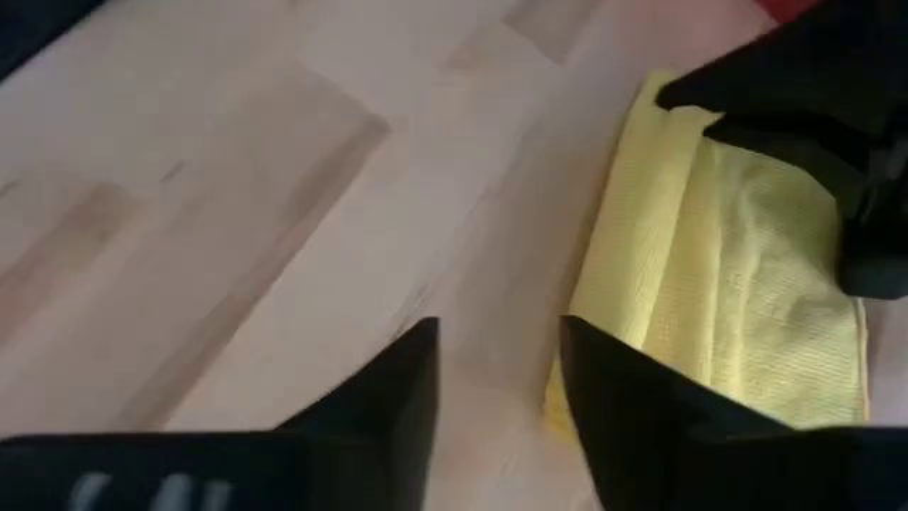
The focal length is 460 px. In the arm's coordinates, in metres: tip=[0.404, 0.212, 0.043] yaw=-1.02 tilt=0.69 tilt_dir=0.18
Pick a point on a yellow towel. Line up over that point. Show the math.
Yellow towel: at (707, 286)
Where the gripper would land: (448, 350)
Gap right in the picture ≈ 0.105 m
Gap up in the picture ≈ 0.028 m
Picture right, in the arm's axes = (cos(yaw), sin(yaw)) = (cos(-1.02), sin(-1.02)) = (0.523, -0.852)
Picture up, in the arm's axes = (-sin(yaw), cos(yaw)) = (0.852, 0.523)
Move = gap right · picture right + gap up · picture up = 0.105 · (0.523, -0.852) + 0.028 · (0.852, 0.523) = (0.079, -0.075) m
Goal = tip + move = (0.404, 0.212) + (0.079, -0.075) = (0.483, 0.137) m
Distance to move = √(0.079² + (-0.075)²) = 0.109 m
Lined up to begin with (within 0.02 m)? 0.109 ≥ 0.02, so no
